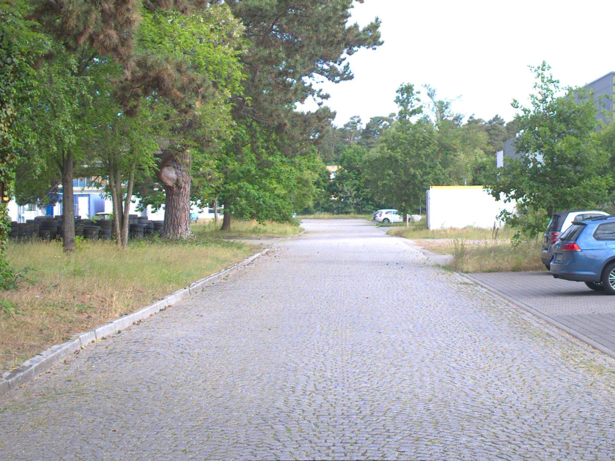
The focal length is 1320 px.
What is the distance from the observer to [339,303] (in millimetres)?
21803

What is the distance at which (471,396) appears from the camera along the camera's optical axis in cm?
1105

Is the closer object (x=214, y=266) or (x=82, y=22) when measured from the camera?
(x=82, y=22)

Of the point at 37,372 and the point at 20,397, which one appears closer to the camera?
the point at 20,397

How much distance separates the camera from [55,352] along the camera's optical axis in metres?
14.0

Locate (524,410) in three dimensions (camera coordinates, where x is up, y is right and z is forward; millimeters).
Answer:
(-1404, 1708, 10329)

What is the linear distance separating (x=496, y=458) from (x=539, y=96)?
1139 inches

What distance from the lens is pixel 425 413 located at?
32.9 ft

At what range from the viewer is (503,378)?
1230 centimetres

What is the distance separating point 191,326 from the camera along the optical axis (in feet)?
59.5

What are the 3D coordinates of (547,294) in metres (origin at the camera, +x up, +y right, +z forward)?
(-1.24, 4.66, 25.52)

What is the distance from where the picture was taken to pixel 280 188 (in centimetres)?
7653

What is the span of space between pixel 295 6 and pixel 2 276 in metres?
21.9

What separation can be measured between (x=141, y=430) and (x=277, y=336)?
23.2ft

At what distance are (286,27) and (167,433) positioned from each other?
3261 cm

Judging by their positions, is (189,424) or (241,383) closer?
(189,424)

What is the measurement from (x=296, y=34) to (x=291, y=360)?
27.5 meters

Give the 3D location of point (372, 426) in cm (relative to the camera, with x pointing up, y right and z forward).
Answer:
(-138, 46, 935)

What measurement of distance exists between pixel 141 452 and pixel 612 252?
17.2 meters

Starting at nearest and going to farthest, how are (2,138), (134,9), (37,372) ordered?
(37,372) → (134,9) → (2,138)

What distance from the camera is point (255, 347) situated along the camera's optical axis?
15026mm

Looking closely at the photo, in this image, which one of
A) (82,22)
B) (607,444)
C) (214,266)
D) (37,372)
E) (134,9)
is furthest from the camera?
(214,266)

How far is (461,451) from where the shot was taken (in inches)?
334
